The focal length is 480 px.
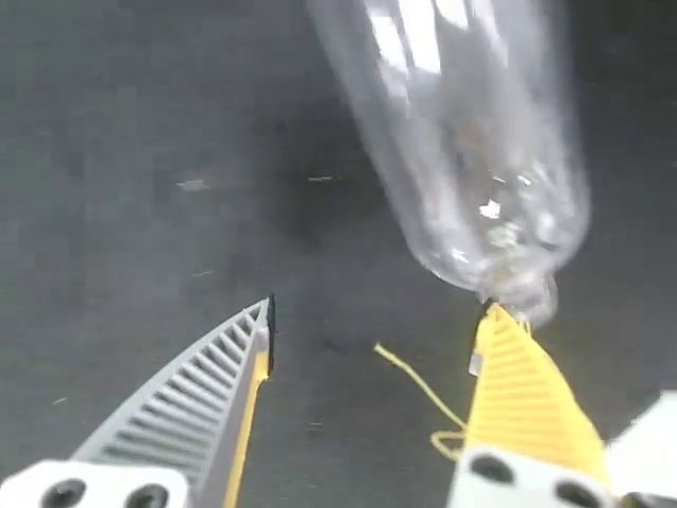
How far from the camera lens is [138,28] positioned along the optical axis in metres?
0.121

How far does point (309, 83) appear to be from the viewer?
0.412 ft

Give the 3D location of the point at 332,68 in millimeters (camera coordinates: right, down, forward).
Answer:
(2, -46, 124)

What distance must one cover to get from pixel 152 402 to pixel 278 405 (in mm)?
86

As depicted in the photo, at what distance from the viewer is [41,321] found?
157mm

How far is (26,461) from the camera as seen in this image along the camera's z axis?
18.4 centimetres

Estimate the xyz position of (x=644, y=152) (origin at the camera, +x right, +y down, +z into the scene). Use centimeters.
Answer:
(8.8, -2.6, 13.3)

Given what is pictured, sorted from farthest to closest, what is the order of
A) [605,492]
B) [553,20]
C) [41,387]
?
[41,387], [553,20], [605,492]

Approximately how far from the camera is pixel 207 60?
124mm

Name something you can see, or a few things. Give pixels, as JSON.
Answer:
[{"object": "clear bottle", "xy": [465, 139]}]

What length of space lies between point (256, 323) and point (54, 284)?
77 mm

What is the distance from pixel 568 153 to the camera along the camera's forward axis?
5.24 inches

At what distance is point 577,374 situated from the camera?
164 mm

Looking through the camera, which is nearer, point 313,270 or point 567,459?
point 567,459

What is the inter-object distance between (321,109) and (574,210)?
79 millimetres

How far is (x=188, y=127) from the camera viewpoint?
0.429 feet

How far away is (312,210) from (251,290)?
33mm

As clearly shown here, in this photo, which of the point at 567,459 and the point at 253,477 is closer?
the point at 567,459
